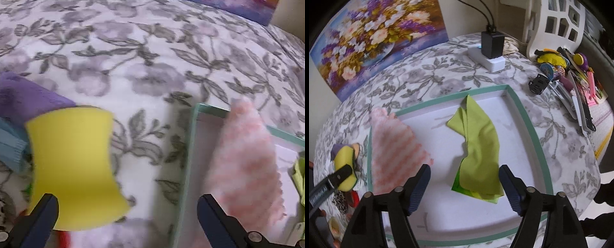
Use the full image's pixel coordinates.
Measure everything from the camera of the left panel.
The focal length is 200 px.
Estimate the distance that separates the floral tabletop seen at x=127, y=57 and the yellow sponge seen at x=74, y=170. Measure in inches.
7 inches
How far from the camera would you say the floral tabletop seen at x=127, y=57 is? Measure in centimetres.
26 centimetres
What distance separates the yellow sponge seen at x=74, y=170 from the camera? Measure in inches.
5 inches
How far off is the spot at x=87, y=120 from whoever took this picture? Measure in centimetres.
15 centimetres
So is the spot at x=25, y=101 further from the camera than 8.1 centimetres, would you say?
yes
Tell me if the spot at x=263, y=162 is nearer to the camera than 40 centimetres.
yes
